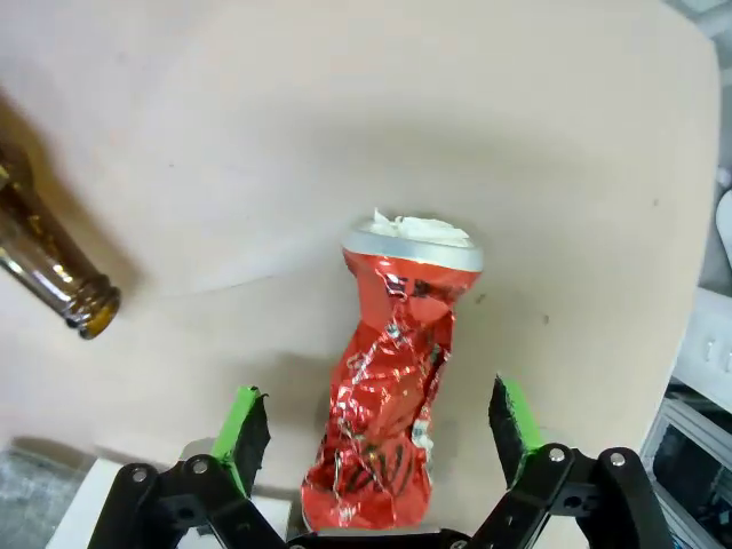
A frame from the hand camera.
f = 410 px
From the crushed red can @ 395,344 to the spot at 344,300 it is 4.4 cm.
Between the crushed red can @ 395,344 and the spot at 315,414, the one lying at greater depth is the spot at 315,414.
Given the spot at 520,312 and the spot at 434,355, the farther one from the lens is the spot at 520,312.
The camera sees the spot at 561,197 at a depth of 16.4 cm.
The distance of the spot at 116,157 from the spot at 434,355 is about 15.9 cm.
The spot at 344,300 is at a depth of 17.0 cm.
